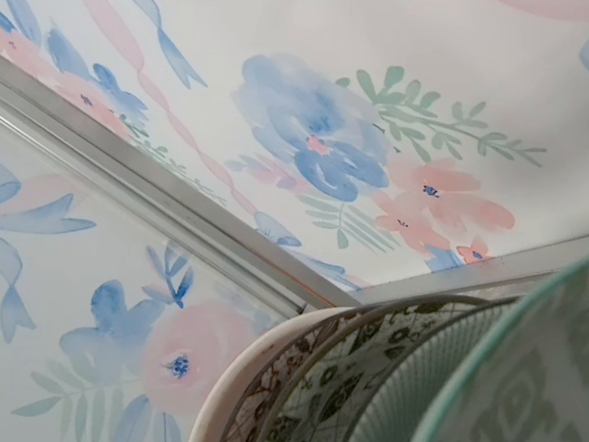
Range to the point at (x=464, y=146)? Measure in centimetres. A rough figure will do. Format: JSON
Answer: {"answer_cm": 34}
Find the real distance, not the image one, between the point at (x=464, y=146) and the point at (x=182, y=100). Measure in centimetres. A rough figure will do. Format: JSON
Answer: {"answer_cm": 28}
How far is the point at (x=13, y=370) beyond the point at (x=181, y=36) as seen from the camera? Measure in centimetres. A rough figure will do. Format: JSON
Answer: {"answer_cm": 29}
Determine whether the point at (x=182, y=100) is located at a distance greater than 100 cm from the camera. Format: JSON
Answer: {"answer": false}
